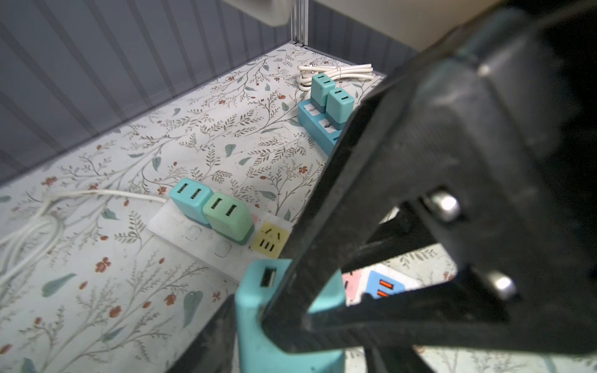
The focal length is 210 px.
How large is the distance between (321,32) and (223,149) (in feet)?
1.65

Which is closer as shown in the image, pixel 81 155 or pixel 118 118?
pixel 81 155

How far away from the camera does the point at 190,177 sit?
32.7cm

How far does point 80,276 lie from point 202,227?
15.2cm

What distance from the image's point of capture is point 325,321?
0.07m

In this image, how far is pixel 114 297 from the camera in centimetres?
22.9

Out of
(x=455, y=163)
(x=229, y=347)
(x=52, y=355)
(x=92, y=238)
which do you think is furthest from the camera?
(x=92, y=238)

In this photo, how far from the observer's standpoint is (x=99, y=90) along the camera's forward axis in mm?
387

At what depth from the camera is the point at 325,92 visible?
337 mm

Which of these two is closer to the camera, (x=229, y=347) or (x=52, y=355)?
(x=229, y=347)

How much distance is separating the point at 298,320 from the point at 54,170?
1.583 feet

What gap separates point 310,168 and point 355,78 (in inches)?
11.52

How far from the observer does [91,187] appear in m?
0.32

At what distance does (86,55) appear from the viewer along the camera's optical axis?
0.35 m

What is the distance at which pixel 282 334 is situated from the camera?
6.8cm

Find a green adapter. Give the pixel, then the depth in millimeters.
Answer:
(228, 221), 196 millimeters

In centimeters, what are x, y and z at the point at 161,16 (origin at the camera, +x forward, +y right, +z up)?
(40.2, -26.4, 30.5)

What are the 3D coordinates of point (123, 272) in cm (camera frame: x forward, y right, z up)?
(24.5, -20.5, -9.4)
